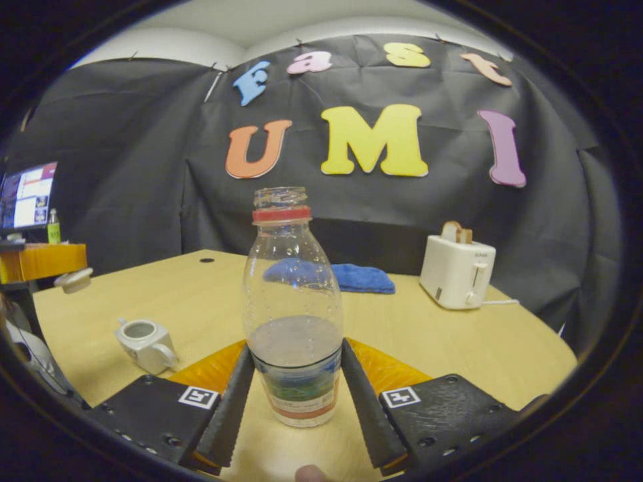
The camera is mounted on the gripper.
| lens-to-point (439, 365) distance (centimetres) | 22 |
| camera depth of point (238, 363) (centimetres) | 9 |
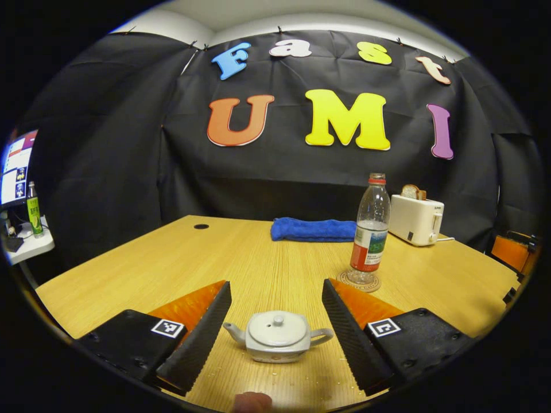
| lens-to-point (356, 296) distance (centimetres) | 10 |
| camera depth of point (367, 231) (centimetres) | 28 |
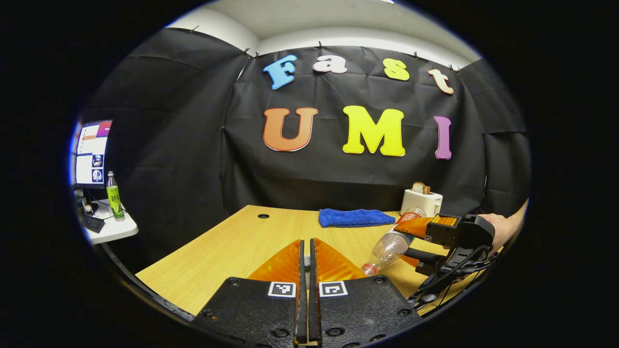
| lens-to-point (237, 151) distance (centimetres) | 85 |
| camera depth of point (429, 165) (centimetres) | 69 |
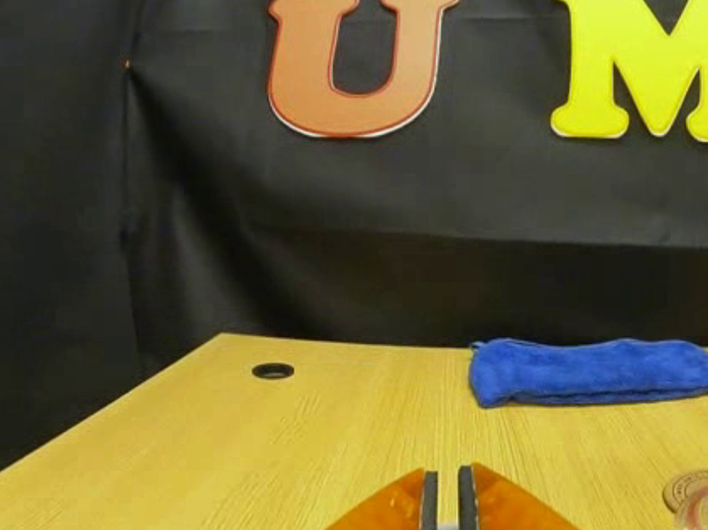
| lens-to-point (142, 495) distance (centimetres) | 38 |
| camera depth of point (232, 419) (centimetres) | 55 |
